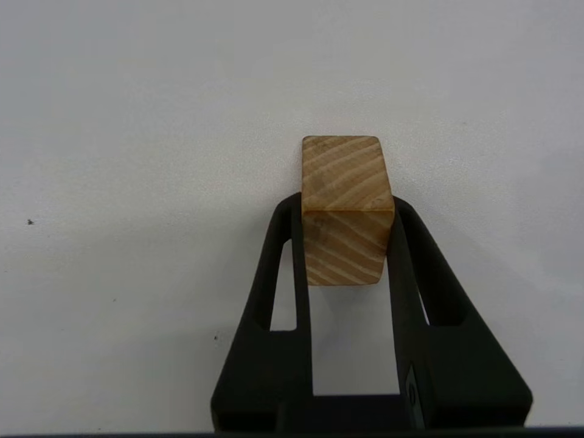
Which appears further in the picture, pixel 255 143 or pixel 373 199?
pixel 255 143

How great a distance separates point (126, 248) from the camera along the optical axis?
13.0 centimetres

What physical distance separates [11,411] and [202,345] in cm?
6.5

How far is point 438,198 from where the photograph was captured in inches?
5.02

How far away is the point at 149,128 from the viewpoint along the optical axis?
12.9 cm

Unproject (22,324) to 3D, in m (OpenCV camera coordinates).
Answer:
(-0.087, 0.034, 0.131)

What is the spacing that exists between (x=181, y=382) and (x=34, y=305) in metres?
0.053

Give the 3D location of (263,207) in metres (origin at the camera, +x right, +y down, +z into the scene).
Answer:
(-0.009, -0.004, 0.129)

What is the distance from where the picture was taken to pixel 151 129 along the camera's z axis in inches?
5.09

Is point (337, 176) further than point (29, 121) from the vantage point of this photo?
No

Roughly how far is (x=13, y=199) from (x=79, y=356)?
0.055 meters

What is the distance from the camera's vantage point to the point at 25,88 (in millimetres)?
130

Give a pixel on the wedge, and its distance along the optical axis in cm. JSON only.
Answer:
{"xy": [345, 210], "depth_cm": 10.1}

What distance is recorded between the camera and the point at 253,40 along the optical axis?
128 mm

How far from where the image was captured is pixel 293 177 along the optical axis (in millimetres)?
129

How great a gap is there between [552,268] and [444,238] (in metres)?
0.039

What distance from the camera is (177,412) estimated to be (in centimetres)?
13.0
